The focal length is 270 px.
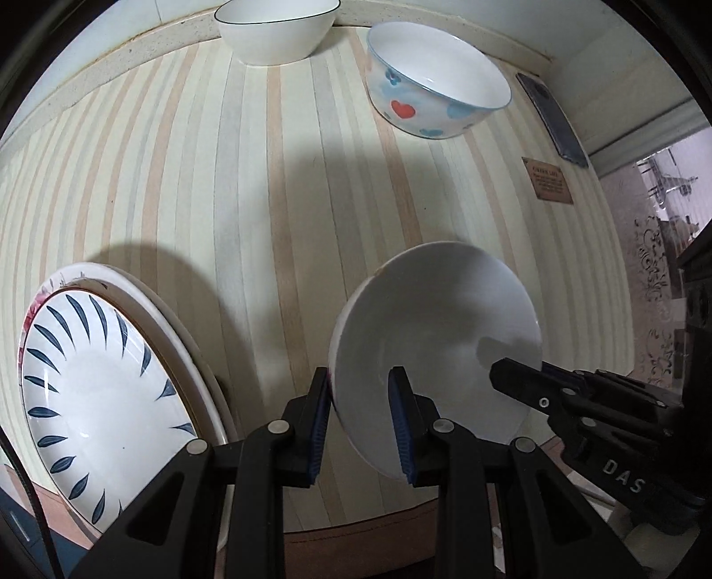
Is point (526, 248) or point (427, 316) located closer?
point (427, 316)

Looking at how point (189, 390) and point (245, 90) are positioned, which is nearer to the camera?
point (189, 390)

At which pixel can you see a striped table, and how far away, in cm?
(222,201), 15.6 cm

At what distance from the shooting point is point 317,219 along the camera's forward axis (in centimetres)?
16.8

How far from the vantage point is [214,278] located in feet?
0.50

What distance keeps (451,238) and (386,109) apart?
0.375 feet

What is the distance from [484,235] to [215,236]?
0.635ft

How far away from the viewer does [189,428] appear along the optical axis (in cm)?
11.3

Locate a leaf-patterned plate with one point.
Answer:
[103, 396]

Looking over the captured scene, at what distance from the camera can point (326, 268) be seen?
0.546ft

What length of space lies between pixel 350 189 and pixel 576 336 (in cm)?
25.5

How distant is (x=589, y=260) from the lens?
223 millimetres

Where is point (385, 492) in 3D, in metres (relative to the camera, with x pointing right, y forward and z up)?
(0.019, 0.160, -0.137)

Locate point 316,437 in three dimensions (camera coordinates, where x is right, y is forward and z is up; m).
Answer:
(-0.014, 0.080, -0.044)

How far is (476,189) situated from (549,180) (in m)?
0.12

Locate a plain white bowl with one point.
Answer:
(436, 339)

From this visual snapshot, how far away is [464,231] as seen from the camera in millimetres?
188

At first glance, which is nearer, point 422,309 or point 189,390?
point 189,390

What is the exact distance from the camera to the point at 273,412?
0.15m

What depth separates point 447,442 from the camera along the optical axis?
0.07 metres
